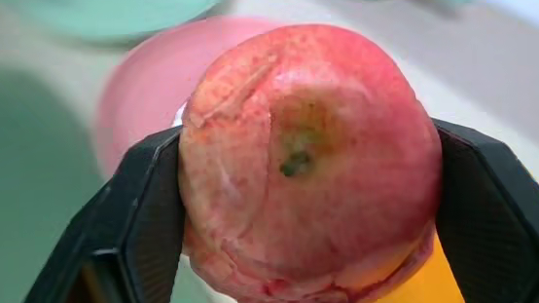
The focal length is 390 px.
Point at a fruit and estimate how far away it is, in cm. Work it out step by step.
Position in the image: (310, 146)
Opposite edges: (180, 163), (440, 179)
Apparent size = sqrt((440 - 180)**2 + (179 - 163)**2) = 260 px
Real size ~ 5.4 cm
Distance = focal length * real size / apparent size = 390 * 5.4 / 260 = 8.1 cm
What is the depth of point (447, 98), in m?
0.331
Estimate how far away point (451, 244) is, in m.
0.077
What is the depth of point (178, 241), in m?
0.080
